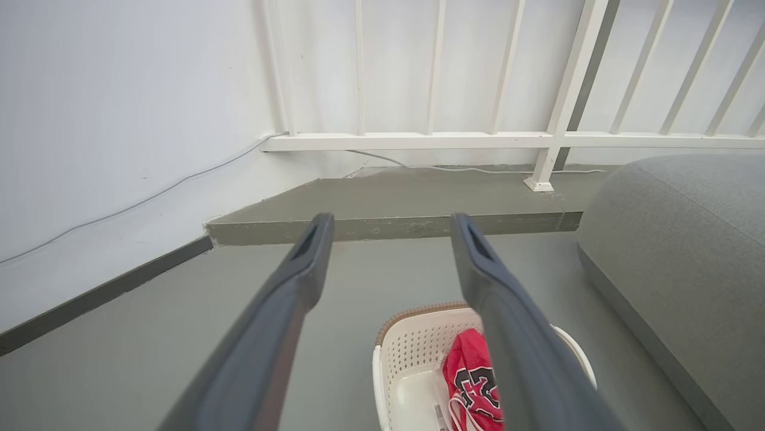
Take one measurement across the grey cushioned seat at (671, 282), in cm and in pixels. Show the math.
Physical size: about 40.1 cm
Edge pixels: (671, 156), (671, 380)
Size in the image = 380 - 156 = 224 px
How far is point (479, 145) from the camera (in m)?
0.833
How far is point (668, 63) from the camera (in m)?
0.863
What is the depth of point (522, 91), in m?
1.016
